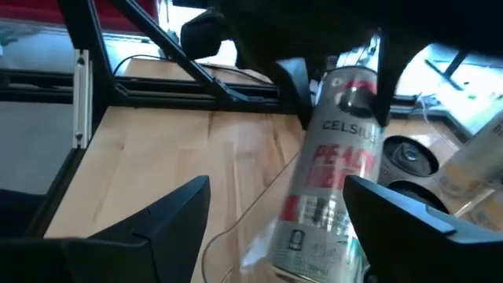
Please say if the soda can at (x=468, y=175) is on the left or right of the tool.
Right.
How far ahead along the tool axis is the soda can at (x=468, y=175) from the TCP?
256 mm.
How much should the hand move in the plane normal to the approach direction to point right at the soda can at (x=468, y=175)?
Right by 321 mm, then down by 133 mm.
